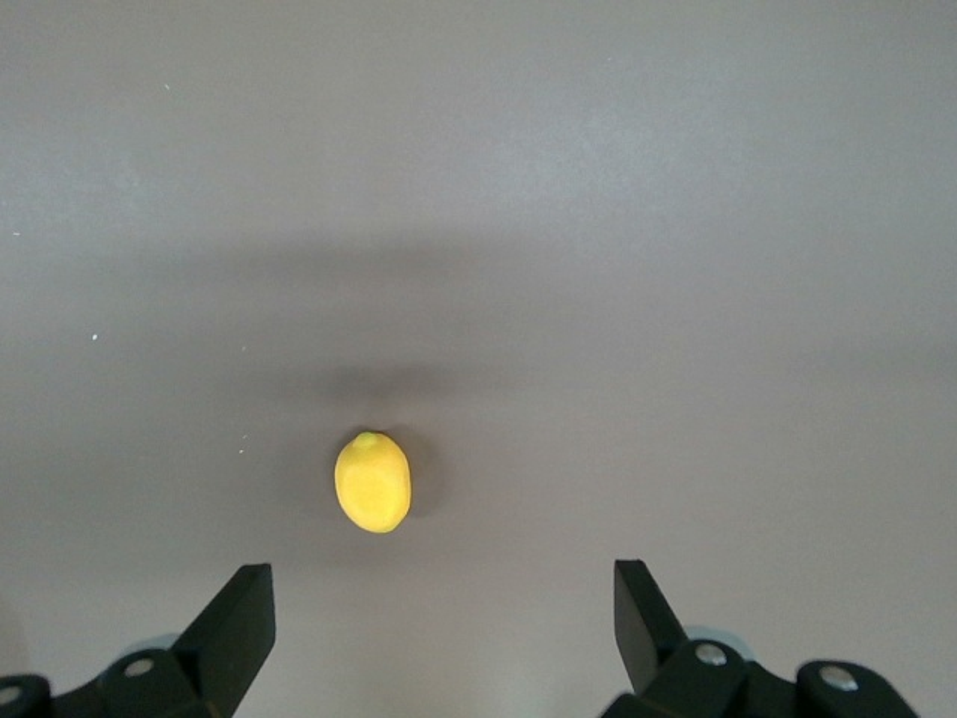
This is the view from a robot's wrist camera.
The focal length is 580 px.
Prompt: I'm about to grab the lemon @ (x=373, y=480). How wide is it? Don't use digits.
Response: Seven centimetres

